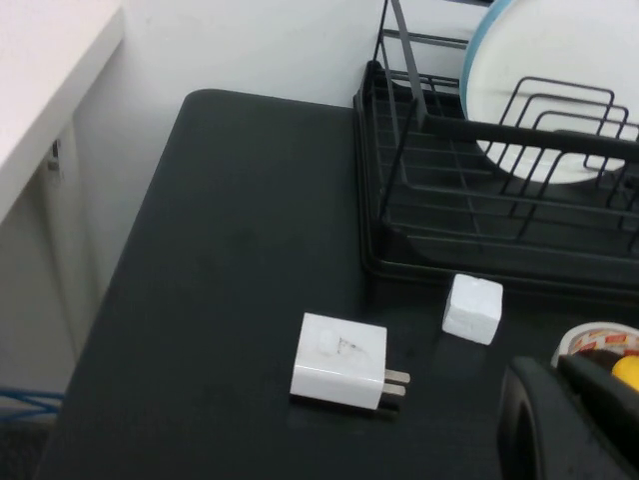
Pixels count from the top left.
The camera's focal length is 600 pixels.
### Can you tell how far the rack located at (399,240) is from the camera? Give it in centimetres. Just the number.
45.4

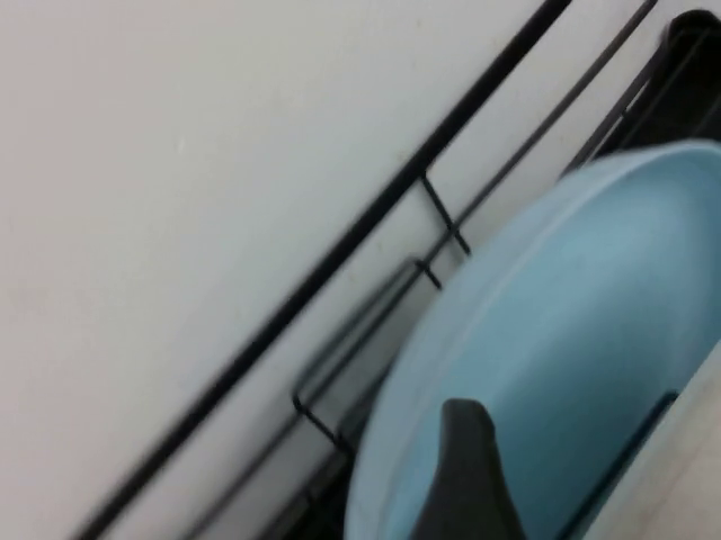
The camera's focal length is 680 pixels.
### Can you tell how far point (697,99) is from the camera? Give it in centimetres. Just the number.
42.2

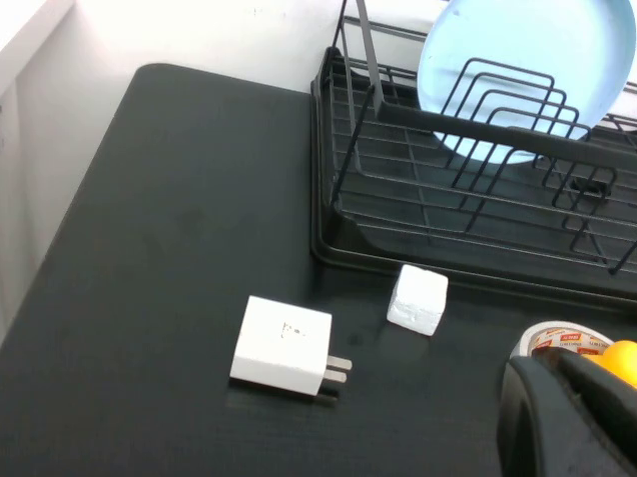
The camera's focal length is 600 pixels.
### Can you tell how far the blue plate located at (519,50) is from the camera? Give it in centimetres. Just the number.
55.4

